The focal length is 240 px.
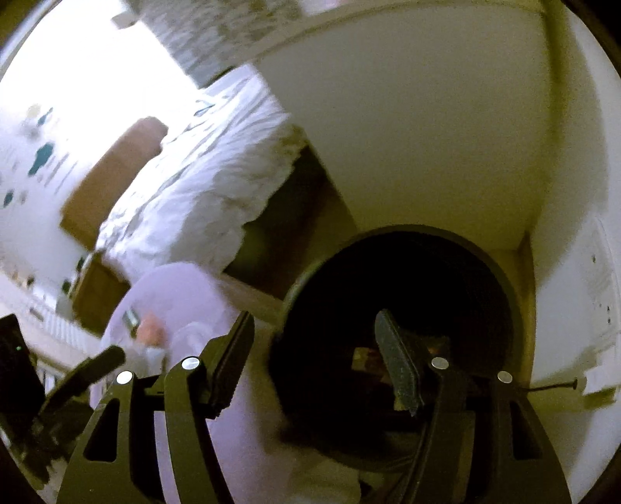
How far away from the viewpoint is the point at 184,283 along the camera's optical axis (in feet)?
1.086

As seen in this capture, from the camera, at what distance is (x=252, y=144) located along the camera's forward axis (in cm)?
75.0

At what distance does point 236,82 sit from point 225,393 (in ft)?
6.955

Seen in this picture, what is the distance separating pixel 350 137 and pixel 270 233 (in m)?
0.462

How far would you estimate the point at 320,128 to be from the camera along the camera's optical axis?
0.478m

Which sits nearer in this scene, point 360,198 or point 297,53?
point 297,53

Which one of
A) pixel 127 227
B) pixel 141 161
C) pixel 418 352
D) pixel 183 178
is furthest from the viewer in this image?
pixel 141 161

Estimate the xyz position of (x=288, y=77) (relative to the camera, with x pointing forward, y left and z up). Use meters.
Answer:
(0.370, 0.046, 0.355)

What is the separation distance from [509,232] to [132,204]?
2323 mm

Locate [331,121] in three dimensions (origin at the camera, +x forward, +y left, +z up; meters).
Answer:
(0.450, -0.041, 0.294)

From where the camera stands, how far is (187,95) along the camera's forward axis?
169.3 centimetres

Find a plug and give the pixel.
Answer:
(598, 372)

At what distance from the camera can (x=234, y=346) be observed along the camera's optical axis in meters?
0.088

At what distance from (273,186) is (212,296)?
0.575 metres

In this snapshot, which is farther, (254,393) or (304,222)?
(304,222)

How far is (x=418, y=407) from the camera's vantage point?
0.060 meters

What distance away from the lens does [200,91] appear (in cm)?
162.6

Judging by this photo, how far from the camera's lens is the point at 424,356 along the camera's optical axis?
0.255 feet
